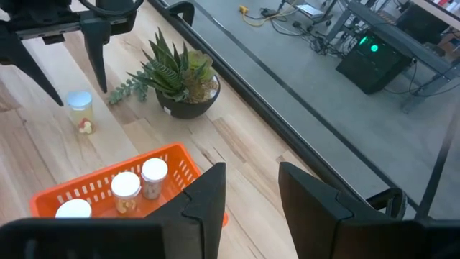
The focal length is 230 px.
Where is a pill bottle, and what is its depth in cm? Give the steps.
Pixel: (154, 173)
Opposite edges: (141, 174), (162, 181)
Size in pixels = sqrt((162 - 141)**2 + (181 - 174)**2) = 22 px
Actual size ~ 2.3 cm
Depth = focal length * actual size / size in pixels = 230 * 2.3 / 22 = 24.0 cm
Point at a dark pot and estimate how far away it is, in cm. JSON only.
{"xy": [181, 110], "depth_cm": 34.8}
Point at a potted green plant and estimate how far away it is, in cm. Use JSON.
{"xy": [180, 74], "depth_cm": 30.7}
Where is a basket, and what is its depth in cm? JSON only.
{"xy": [88, 188], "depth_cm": 23.7}
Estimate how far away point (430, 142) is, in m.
2.320
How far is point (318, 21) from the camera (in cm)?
294.5
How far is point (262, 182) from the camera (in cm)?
36.1
